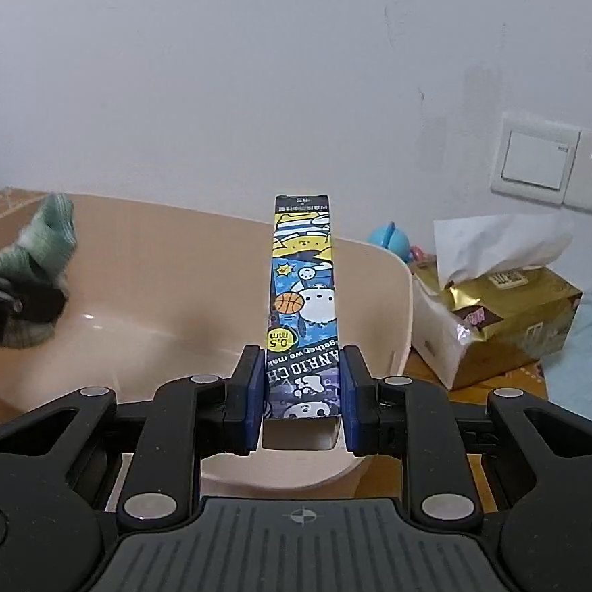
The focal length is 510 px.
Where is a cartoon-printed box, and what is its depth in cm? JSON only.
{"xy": [301, 339], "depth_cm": 14.3}
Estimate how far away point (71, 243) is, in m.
0.232
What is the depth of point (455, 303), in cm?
37.2
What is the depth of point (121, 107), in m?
0.586
